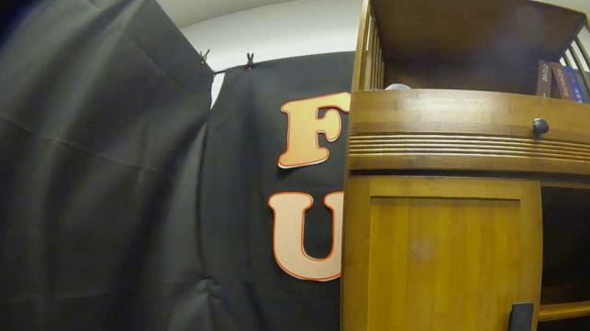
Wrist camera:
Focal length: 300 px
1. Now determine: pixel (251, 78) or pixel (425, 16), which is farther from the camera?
Pixel (251, 78)
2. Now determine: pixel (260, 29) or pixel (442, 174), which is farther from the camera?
Pixel (260, 29)
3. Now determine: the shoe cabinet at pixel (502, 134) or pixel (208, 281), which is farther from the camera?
Pixel (208, 281)
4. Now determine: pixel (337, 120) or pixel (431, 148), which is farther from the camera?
Pixel (337, 120)
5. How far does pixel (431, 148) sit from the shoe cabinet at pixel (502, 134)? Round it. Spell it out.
Eleven centimetres
